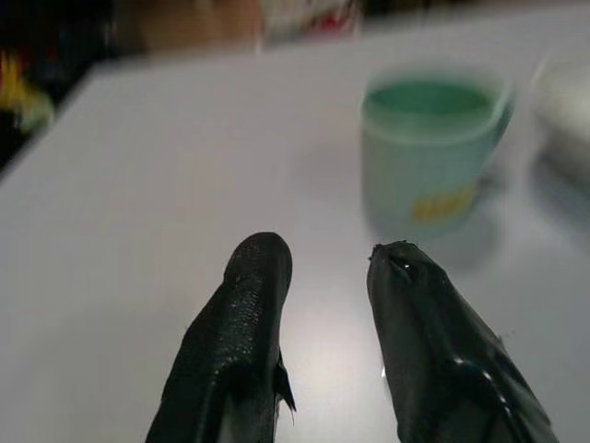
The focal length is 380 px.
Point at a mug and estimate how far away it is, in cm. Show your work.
Pixel: (418, 152)
Opposite edges: (362, 151), (491, 151)
Size in pixels = 491 - 362 = 129 px
Actual size: about 7.5 cm
Depth = focal length * actual size / size in pixels = 380 * 7.5 / 129 = 22.1 cm
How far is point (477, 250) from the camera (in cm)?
22.6
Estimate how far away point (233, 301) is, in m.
0.066
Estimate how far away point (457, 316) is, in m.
0.065
